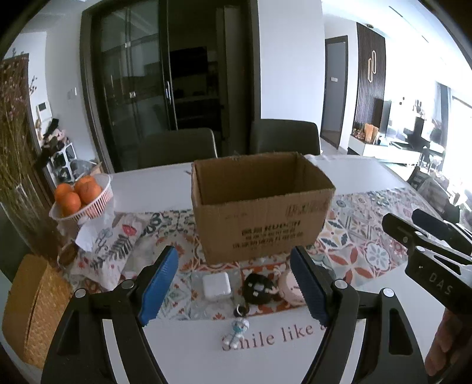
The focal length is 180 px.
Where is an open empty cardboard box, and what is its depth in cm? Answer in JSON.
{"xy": [260, 204], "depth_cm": 25.2}
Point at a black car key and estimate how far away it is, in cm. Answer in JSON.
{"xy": [260, 288], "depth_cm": 26.9}
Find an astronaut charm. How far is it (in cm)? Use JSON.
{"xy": [236, 334], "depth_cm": 21.3}
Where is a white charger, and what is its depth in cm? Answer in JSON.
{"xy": [216, 284], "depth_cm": 27.5}
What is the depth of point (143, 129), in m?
1.445
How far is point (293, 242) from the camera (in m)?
0.330
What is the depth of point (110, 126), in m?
1.336
